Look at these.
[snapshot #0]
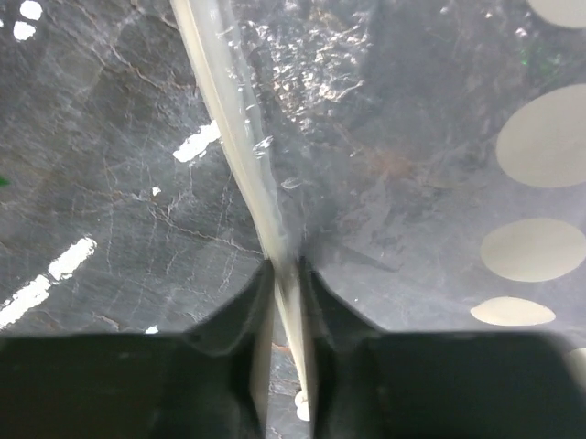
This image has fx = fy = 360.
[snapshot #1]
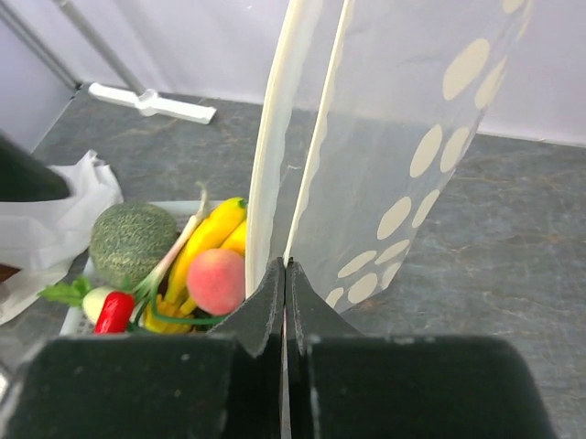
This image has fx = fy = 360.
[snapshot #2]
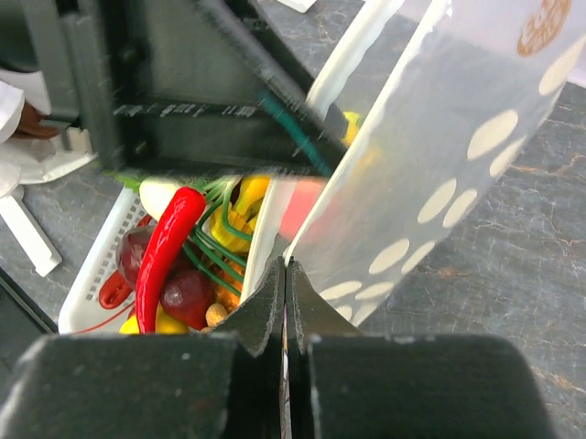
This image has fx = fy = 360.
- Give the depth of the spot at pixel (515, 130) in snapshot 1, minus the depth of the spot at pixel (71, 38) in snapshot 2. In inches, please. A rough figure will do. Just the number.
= 19
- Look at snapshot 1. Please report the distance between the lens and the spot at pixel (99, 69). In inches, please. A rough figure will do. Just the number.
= 33
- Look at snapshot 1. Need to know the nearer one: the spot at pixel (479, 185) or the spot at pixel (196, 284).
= spot at pixel (196, 284)
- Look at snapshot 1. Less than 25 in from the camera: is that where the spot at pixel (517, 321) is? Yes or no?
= Yes.
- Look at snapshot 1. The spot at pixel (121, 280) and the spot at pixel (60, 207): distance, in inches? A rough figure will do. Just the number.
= 11
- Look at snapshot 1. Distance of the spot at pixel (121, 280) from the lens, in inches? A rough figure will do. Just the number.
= 18
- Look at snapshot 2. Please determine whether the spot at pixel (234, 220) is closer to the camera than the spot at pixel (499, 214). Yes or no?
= Yes.
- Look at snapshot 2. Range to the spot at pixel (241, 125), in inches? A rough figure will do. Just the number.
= 5
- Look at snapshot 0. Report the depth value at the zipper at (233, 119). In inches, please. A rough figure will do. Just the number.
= 5
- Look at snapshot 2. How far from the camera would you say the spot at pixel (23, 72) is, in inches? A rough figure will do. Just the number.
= 5
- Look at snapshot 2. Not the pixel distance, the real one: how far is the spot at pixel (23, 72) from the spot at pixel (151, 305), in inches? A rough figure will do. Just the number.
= 10
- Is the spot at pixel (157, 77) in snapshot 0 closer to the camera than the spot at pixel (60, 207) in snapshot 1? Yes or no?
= Yes.
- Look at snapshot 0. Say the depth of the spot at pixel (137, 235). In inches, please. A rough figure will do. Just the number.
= 6
